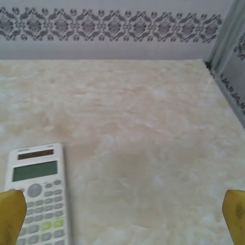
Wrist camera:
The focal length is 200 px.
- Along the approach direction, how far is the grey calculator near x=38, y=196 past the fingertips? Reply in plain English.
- Only counting the approach direction, the grey calculator near x=38, y=196 is forward of the fingertip plane by 0.12 m.
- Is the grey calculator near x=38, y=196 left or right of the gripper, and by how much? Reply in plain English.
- The side-to-side move that centers the gripper on the grey calculator near x=38, y=196 is 0.11 m left.
